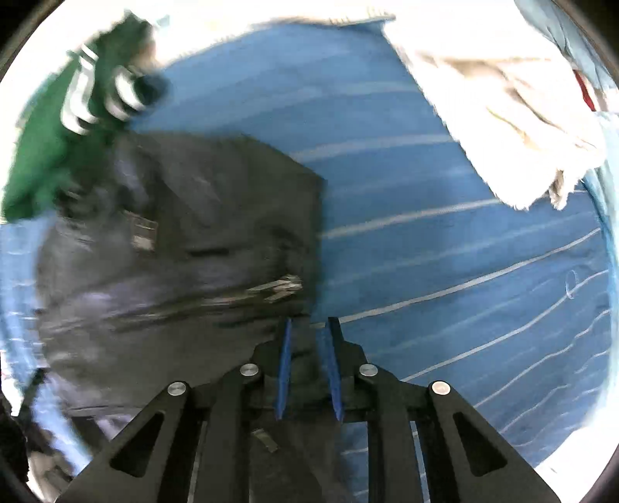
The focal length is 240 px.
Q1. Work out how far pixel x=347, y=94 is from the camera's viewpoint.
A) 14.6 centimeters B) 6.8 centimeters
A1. A

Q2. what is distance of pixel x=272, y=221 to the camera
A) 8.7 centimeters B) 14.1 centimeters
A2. B

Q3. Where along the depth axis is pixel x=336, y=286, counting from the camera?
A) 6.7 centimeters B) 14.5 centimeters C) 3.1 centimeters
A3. B

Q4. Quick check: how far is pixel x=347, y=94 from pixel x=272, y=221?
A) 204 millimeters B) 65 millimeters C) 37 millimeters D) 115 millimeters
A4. D

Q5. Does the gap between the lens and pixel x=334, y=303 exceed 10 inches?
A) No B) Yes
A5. A

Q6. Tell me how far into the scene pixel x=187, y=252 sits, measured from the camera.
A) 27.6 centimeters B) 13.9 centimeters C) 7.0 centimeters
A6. B

